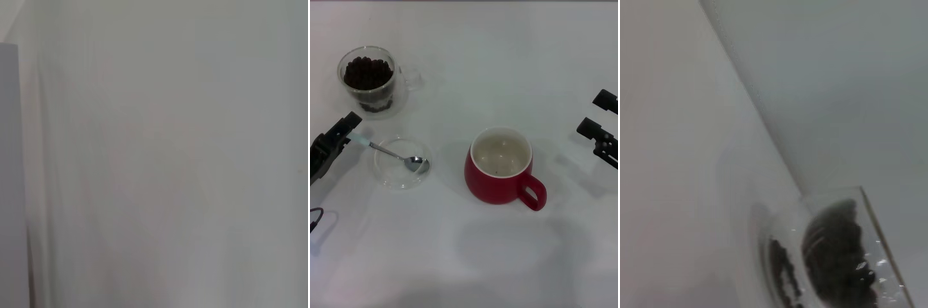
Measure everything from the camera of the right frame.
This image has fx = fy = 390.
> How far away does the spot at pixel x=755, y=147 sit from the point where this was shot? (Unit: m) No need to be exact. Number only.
0.41
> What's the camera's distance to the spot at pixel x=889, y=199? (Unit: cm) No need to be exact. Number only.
52
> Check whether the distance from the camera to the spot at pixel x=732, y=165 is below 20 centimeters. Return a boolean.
false
